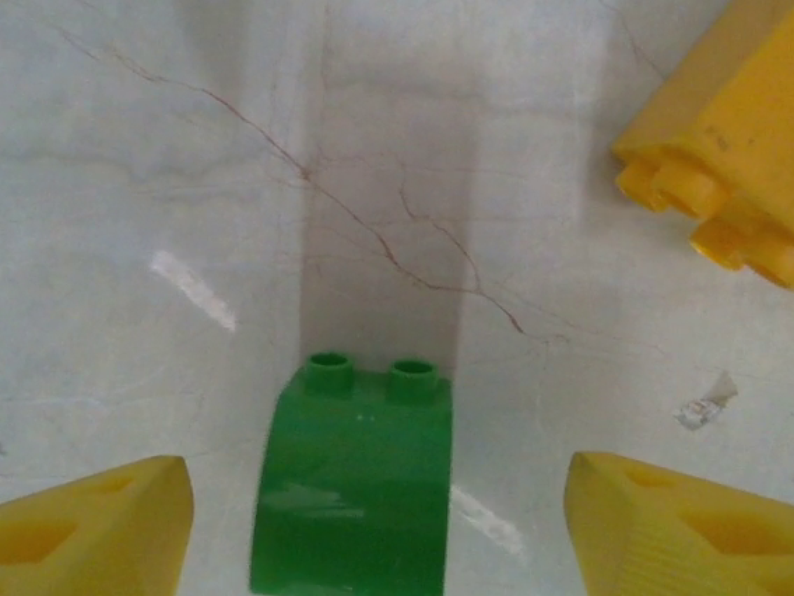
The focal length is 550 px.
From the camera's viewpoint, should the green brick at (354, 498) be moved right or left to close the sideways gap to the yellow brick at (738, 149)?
right
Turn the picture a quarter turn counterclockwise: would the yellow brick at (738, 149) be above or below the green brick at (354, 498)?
above
